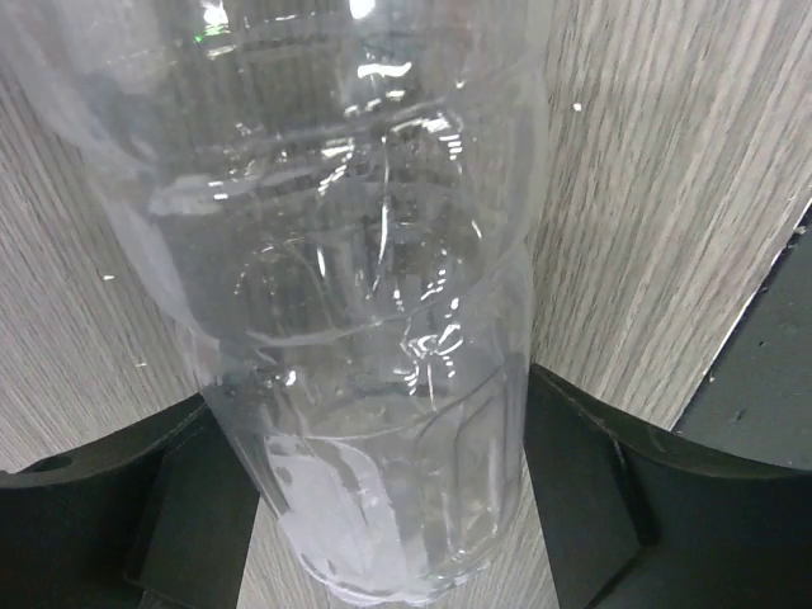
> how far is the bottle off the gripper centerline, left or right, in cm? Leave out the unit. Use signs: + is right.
-1.3
